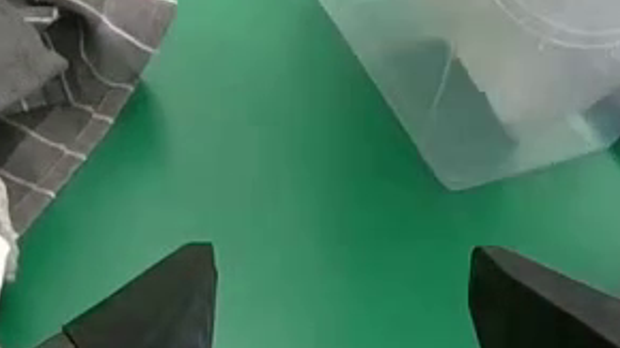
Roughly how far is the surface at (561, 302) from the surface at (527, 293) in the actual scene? about 0.007 meters
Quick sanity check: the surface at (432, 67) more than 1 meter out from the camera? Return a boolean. false
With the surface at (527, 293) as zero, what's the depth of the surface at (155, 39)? about 0.289 meters
